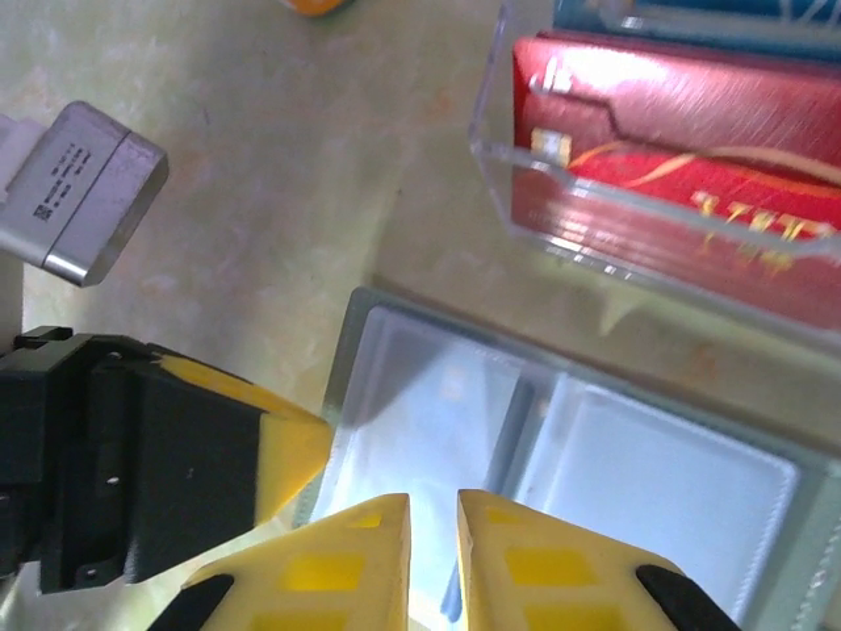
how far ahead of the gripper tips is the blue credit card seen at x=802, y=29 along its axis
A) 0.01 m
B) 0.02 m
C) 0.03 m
C
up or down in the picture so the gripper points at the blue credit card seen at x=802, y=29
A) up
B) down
A
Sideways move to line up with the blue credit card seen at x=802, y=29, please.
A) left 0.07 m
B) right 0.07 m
B
